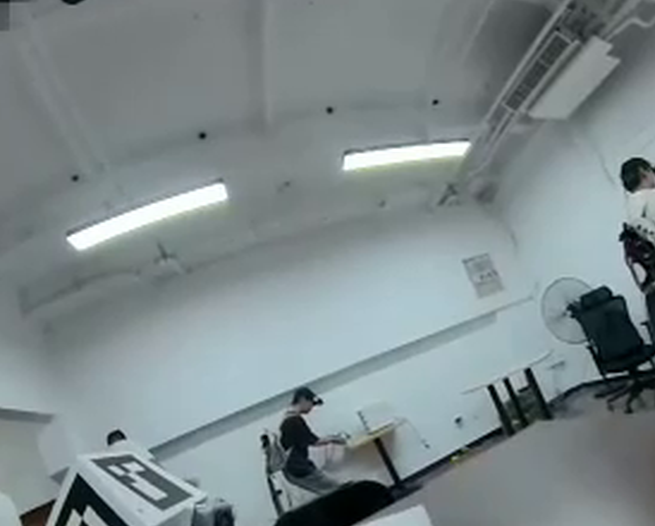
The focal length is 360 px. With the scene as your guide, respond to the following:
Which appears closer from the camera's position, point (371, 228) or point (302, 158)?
point (302, 158)

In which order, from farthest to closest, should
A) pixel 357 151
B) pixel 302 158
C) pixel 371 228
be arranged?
pixel 371 228 → pixel 302 158 → pixel 357 151

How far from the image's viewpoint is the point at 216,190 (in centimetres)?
273.4

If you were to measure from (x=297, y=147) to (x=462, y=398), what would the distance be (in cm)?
301.3

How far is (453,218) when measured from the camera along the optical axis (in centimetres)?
438.7

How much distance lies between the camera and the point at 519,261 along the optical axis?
166.40 inches

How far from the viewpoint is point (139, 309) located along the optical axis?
3748mm

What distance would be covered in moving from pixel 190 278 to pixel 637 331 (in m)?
4.278

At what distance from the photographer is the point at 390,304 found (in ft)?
12.748

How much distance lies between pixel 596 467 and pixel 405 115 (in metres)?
3.553

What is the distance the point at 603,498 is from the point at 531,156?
4282 millimetres

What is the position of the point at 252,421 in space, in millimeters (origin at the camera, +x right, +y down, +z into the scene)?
(-794, 1477, 3402)

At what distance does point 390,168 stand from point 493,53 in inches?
60.69

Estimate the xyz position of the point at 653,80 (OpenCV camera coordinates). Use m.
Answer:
(2.440, -1.735, 2.168)

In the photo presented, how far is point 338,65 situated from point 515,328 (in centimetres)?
329.7

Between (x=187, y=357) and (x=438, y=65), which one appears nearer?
(x=438, y=65)

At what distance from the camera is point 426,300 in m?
3.934

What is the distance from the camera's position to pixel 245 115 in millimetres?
3014

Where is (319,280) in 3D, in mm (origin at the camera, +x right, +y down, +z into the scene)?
(-91, 184, 3946)

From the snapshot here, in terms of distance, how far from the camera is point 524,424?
2.840 meters

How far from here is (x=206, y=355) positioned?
11.798 ft

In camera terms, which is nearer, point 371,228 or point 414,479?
point 414,479

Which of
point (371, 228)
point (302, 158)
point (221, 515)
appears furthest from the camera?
point (371, 228)
